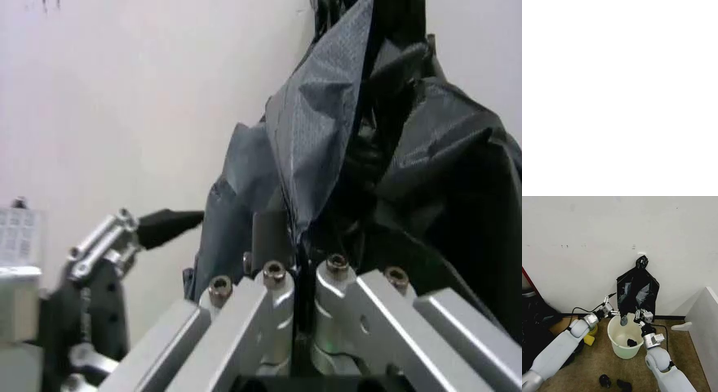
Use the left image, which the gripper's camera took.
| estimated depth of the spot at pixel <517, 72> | 259 mm |
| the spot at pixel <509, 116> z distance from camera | 267 mm |
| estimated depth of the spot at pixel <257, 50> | 339 mm |
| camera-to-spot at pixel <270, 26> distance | 329 mm |
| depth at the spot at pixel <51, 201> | 503 mm |
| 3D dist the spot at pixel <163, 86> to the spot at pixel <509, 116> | 422 mm |
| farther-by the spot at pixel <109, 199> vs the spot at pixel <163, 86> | 64 mm |
